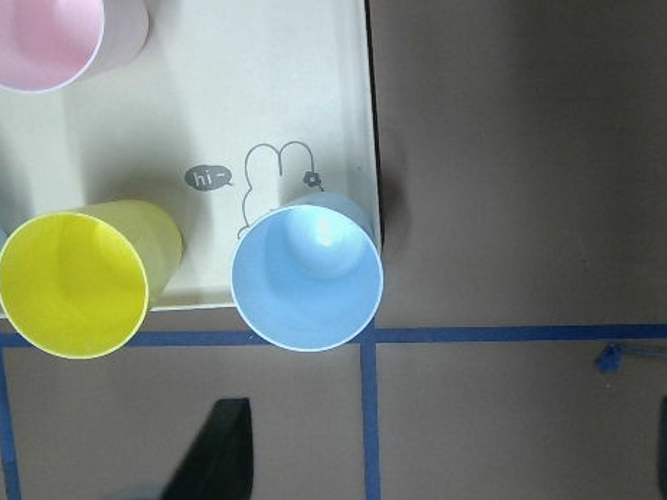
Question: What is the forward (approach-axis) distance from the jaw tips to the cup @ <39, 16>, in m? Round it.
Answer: Around 0.22 meters forward.

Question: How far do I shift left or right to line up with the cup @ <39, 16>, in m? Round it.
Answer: 0.22 meters to the left, more or less.

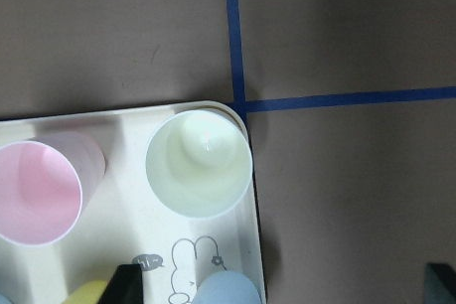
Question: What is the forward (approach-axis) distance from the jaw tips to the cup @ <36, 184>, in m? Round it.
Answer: Around 0.21 meters forward.

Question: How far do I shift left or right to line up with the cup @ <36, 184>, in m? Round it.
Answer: 0.19 meters to the left, more or less.

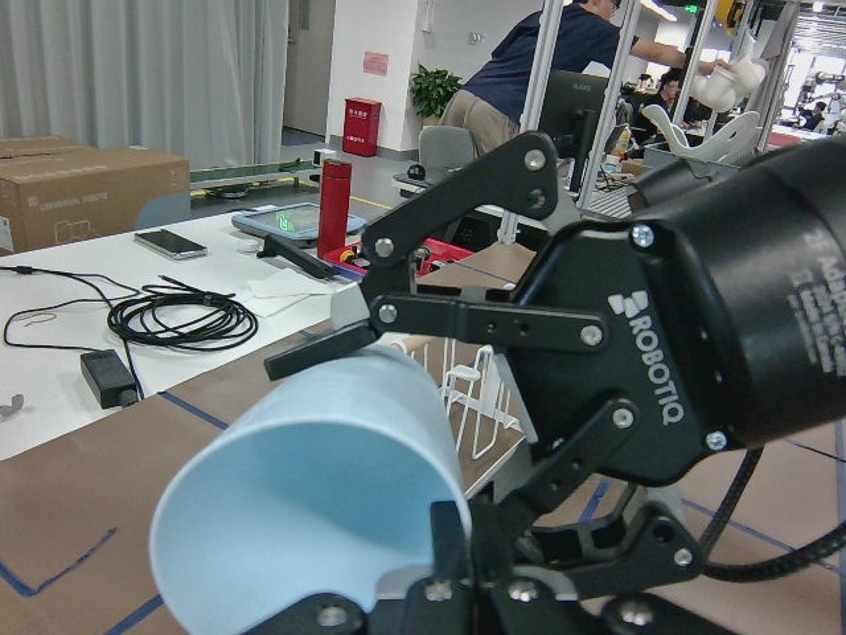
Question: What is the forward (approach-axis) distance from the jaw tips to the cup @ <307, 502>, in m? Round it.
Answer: Around 0.03 meters forward.

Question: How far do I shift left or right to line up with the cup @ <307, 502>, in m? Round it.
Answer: 0.05 meters to the left, more or less.

